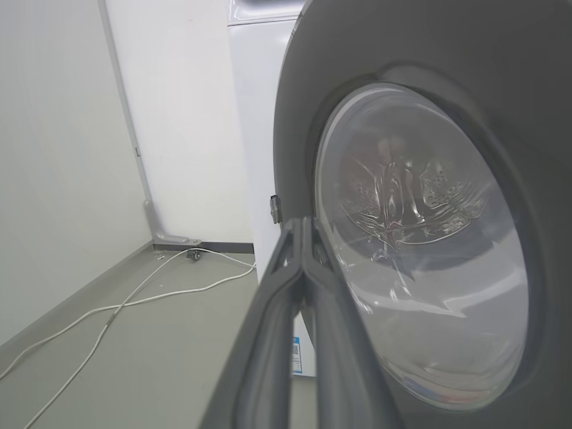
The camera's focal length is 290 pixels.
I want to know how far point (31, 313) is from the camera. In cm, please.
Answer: It's roughly 89.4 cm from the lens.
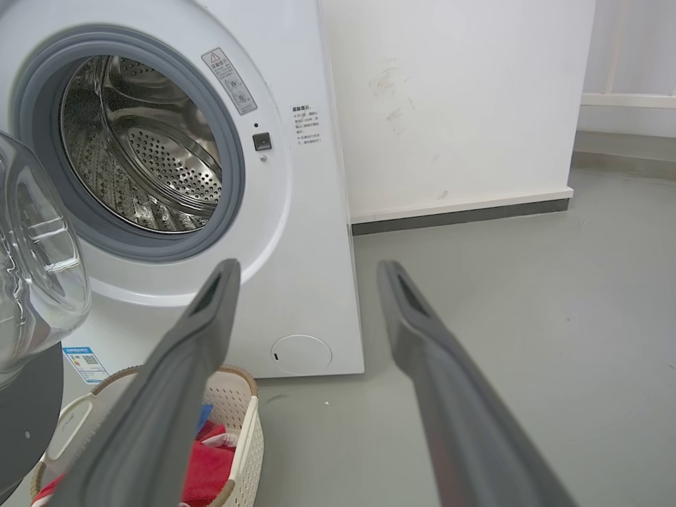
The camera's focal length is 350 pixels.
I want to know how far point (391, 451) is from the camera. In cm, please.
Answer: It's roughly 57.9 cm from the lens.
